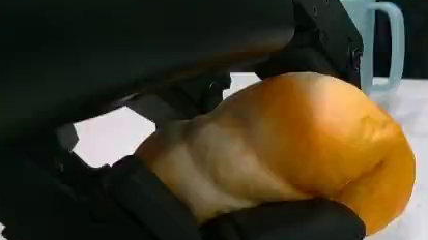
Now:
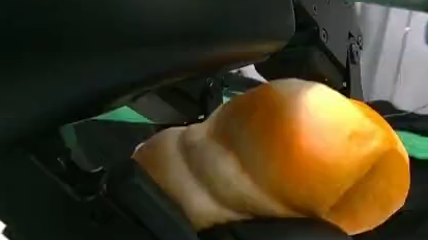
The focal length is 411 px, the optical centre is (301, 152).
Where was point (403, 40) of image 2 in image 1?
out of view
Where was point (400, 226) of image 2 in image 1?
out of view
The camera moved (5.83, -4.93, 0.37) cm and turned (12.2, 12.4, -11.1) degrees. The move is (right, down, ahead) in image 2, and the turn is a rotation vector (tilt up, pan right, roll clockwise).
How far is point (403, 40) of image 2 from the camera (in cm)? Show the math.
Same point in image 1: out of view, so can't triangulate
Depth by eye ≈ 182.1 cm
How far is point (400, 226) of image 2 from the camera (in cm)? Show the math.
Same point in image 1: out of view, so can't triangulate
Depth by eye ≈ 65.1 cm
